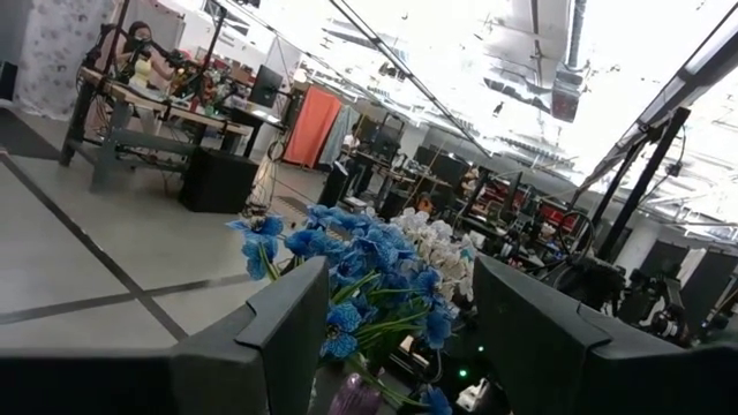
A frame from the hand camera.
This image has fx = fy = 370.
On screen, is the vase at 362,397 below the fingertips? Yes.
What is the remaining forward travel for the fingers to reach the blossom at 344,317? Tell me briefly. About 2.9 in along the axis.
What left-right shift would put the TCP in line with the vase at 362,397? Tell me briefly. I'd say 0.9 in left.
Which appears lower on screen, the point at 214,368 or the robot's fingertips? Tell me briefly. The point at 214,368 is lower in the frame.
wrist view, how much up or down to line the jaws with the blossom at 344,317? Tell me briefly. That's 2.7 in down, gripper frame.
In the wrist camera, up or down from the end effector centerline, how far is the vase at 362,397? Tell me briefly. Target offset 13.6 in down.
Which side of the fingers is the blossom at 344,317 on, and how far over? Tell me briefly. 1.0 in left, roughly.
